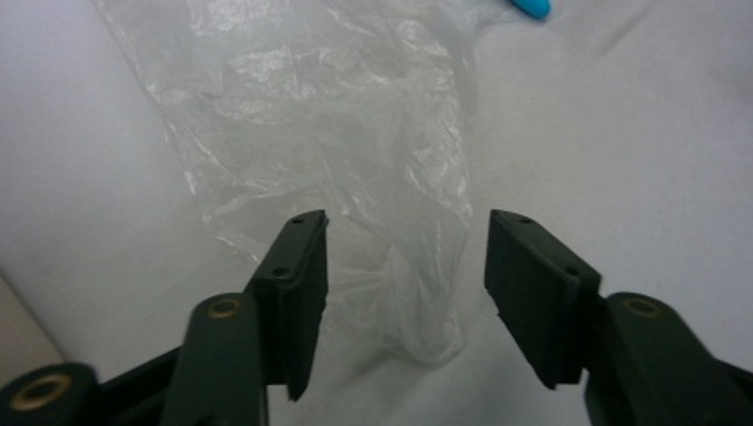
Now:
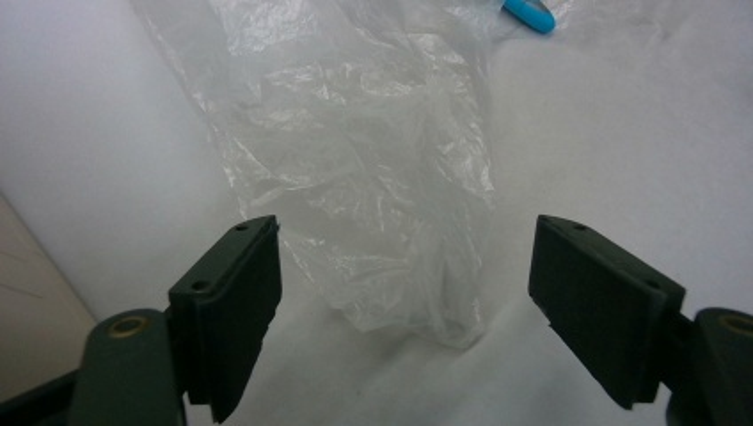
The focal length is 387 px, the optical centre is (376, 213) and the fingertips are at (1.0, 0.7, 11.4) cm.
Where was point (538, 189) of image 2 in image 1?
[522, 191]
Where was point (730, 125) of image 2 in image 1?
[723, 125]
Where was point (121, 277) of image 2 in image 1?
[74, 282]
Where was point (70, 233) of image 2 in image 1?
[14, 232]
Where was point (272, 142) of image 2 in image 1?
[240, 138]
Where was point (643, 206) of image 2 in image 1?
[629, 212]
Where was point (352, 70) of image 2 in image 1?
[326, 57]
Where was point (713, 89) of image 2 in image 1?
[707, 86]
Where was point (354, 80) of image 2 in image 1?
[327, 69]
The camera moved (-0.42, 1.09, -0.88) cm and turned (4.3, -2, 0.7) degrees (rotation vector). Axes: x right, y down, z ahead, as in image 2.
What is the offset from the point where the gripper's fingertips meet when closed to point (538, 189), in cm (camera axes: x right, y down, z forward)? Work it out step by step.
Match in image 1: (522, 191)
Lens distortion: small
Without the rotation = (522, 191) rotated by (-4.3, 2, -0.7) degrees = (537, 218)
Parallax in y = 218 - 189 = 29 px
Pixels from centre = 218 - 213 = 5 px
Depth = (focal length × move down - pixels from centre × move ahead) / parallax = (387 × 1.09 - 5 × (-0.88)) / 29 = (421.83 - (-4.4)) / 29 = 426.23 / 29 = 14.7 cm
Right of the camera = (x - centre x) × depth / focal length = (538 - 376) × 14.7 / 387 = 6.2 cm
Down from the camera = (y - centre y) × depth / focal length = (189 - 213) × 14.7 / 387 = -0.9 cm
From the fingertips = (right, down, depth) - fingertips = (6.2, -0.9, 14.7) - (1.0, 0.7, 11.4) = (5.2, -1.6, 3.3) cm
Between the fingers? no
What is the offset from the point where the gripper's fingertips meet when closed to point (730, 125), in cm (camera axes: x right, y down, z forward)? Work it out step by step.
Match in image 1: (723, 125)
Lens distortion: small
Without the rotation = (723, 125) rotated by (-4.3, 2, -0.7) degrees = (742, 148)
Parallax in y = 148 - 125 = 23 px
Pixels from centre = 148 - 213 = -65 px
Depth = (focal length × move down - pixels from centre × move ahead) / parallax = (387 × 1.09 - (-65) × (-0.88)) / 23 = (421.83 - 57.2) / 23 = 364.63 / 23 = 15.9 cm
Right of the camera ≈ 14.7 cm
Down from the camera ≈ -3.7 cm
From the fingertips = (right, down, depth) - fingertips = (14.7, -3.7, 15.9) - (1.0, 0.7, 11.4) = (13.7, -4.4, 4.5) cm
Between the fingers? no
